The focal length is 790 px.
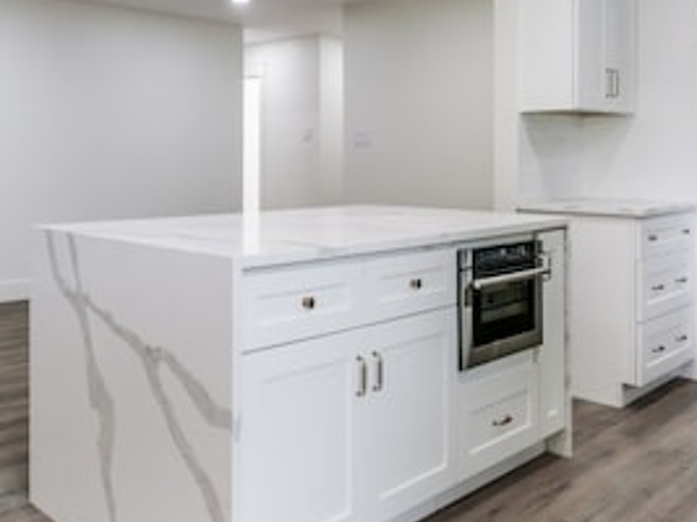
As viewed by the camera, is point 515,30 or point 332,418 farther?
point 515,30

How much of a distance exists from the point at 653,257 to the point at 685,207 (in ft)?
1.52

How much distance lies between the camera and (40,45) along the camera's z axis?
6.00 m

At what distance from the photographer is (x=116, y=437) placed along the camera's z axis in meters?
2.28

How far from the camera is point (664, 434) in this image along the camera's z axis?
376cm

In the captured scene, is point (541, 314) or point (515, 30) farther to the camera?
point (515, 30)

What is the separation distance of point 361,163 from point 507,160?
9.87ft

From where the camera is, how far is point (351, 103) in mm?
7282

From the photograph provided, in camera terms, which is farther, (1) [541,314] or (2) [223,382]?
(1) [541,314]

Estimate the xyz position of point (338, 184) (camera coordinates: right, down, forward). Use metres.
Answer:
(-0.15, -0.89, 8.98)

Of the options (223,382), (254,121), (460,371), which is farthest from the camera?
(254,121)

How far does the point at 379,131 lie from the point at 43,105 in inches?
116

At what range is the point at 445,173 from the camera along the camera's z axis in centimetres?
681

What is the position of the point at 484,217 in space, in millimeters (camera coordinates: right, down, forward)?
(497, -181, 3173)

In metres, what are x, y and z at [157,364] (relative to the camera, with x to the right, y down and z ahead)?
(-0.51, 0.27, 2.11)

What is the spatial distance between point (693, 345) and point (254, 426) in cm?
331

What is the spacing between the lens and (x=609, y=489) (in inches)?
123

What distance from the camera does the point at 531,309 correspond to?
302 centimetres

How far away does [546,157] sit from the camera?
15.5ft

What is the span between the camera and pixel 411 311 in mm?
2487

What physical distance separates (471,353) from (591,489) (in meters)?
0.77

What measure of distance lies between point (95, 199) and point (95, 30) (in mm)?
1470

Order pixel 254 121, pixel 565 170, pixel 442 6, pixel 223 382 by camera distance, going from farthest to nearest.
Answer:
pixel 254 121
pixel 442 6
pixel 565 170
pixel 223 382
